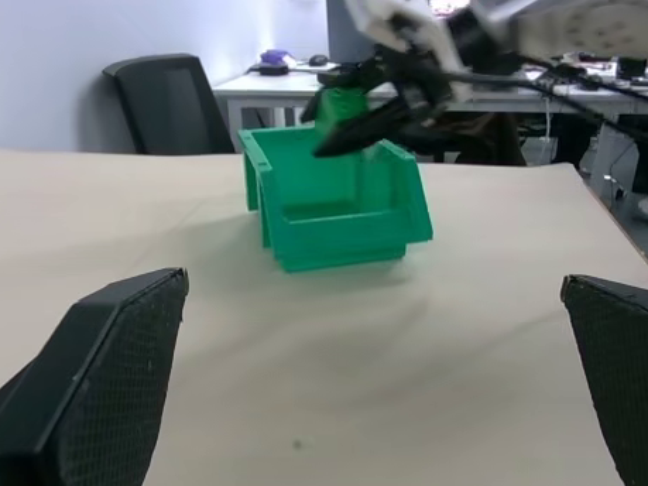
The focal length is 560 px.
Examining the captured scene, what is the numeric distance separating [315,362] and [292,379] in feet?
0.07

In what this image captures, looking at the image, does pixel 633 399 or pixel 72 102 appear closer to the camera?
pixel 633 399

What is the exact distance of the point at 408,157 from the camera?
0.42 m

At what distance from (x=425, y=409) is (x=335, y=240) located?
0.16 metres

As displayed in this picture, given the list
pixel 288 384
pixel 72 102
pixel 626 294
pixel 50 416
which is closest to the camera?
pixel 50 416

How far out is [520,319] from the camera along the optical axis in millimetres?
356

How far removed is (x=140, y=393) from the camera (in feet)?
0.26

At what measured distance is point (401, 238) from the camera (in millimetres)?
416

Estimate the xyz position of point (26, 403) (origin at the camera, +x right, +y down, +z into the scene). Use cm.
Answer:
(-3.3, 1.8, 6.1)

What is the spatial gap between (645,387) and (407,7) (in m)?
0.31

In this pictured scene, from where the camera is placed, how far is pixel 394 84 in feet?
1.25

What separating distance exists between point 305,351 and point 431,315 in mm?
89

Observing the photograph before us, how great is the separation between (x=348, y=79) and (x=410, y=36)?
64 mm

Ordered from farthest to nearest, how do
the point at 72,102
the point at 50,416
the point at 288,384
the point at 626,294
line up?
the point at 72,102 > the point at 288,384 > the point at 626,294 > the point at 50,416

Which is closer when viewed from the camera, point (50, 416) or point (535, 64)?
point (50, 416)

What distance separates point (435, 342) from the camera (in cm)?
33.6

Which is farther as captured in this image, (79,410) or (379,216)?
(379,216)

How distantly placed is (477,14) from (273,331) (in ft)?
0.80

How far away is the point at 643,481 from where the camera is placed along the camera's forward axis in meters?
0.07

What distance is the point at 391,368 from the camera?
1.025 feet

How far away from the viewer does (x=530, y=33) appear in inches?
14.08

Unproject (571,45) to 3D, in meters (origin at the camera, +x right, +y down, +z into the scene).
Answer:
(0.161, -0.128, 0.359)

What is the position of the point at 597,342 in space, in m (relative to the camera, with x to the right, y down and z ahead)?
(0.044, 0.016, 0.087)
